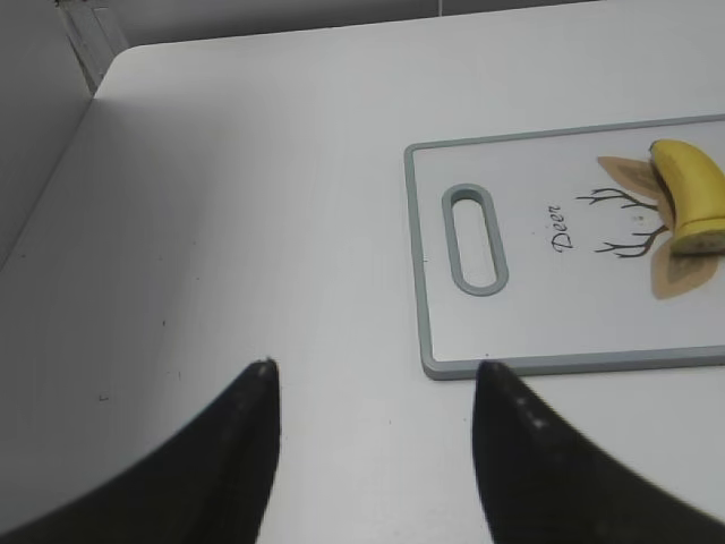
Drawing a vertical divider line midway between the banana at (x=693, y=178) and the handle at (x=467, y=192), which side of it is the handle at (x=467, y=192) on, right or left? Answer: left
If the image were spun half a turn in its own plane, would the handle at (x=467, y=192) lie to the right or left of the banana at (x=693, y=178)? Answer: right
